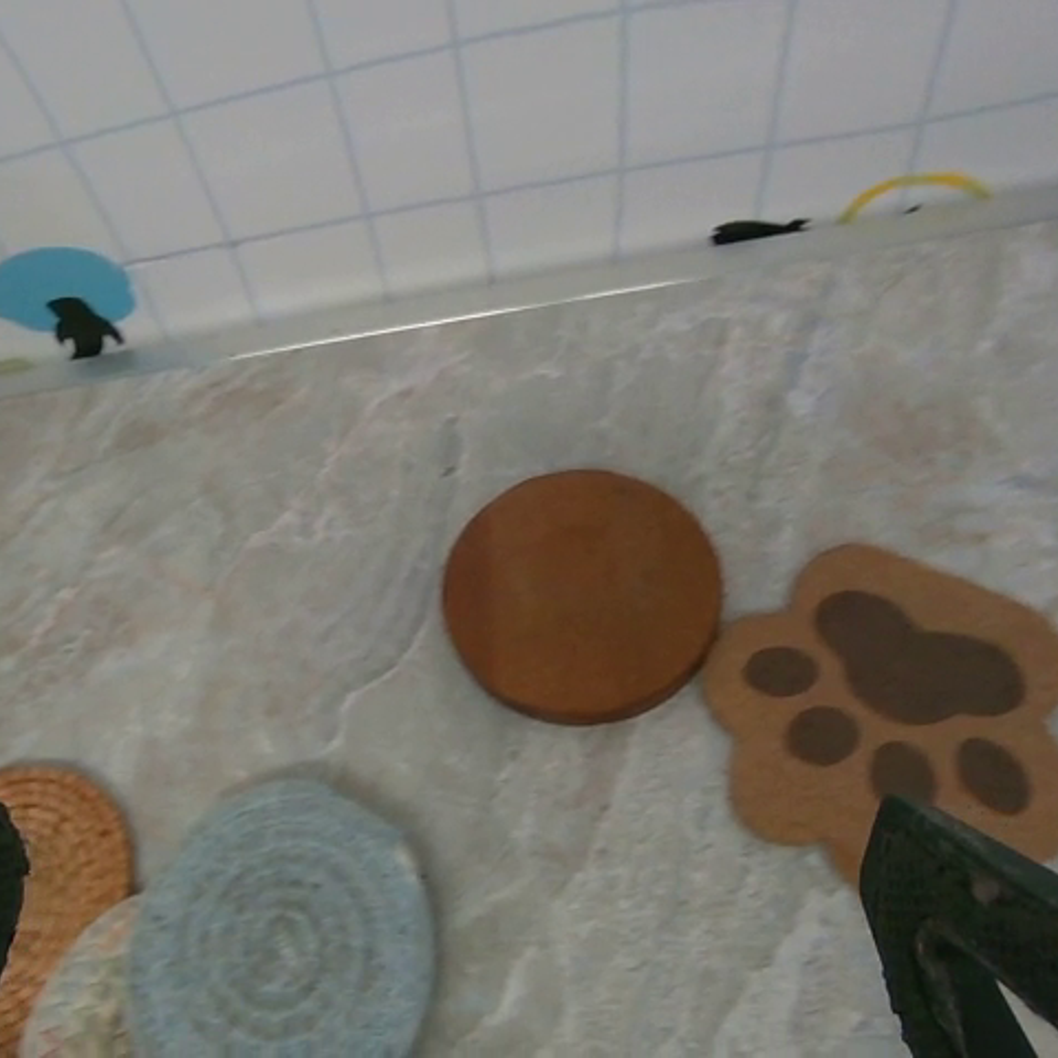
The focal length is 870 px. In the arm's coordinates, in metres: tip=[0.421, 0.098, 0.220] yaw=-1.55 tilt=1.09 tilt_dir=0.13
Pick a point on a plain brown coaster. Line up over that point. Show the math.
Plain brown coaster: at (583, 596)
Where the gripper would land: (585, 1036)
Gap right in the picture ≈ 0.014 m
Gap up in the picture ≈ 0.147 m
Picture right, in the arm's axes = (cos(yaw), sin(yaw)) = (cos(-1.55), sin(-1.55)) = (0.021, -1.000)
Picture up, in the arm's axes = (-sin(yaw), cos(yaw)) = (1.000, 0.021)
Move = gap right * picture right + gap up * picture up = 0.014 * (0.021, -1.000) + 0.147 * (1.000, 0.021) = (0.147, -0.011) m
New position = tip + move = (0.421, 0.098) + (0.147, -0.011) = (0.568, 0.087) m
Distance to move = sqrt(0.147^2 + (-0.011)^2) = 0.147 m
Lined up before the move (within 0.02 m)? 0.147 >= 0.02, so no
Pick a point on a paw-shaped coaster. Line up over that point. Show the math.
Paw-shaped coaster: at (891, 695)
Where the gripper would land: (585, 1036)
Gap right in the picture ≈ 0.114 m
Gap up in the picture ≈ 0.099 m
Picture right, in the arm's axes = (cos(yaw), sin(yaw)) = (cos(-1.55), sin(-1.55)) = (0.021, -1.000)
Picture up, in the arm's axes = (-sin(yaw), cos(yaw)) = (1.000, 0.021)
Move = gap right * picture right + gap up * picture up = 0.114 * (0.021, -1.000) + 0.099 * (1.000, 0.021) = (0.101, -0.112) m
New position = tip + move = (0.421, 0.098) + (0.101, -0.112) = (0.522, -0.014) m
Distance to move = sqrt(0.101^2 + (-0.112)^2) = 0.151 m
Lined up before the move (within 0.02 m)? 0.151 >= 0.02, so no
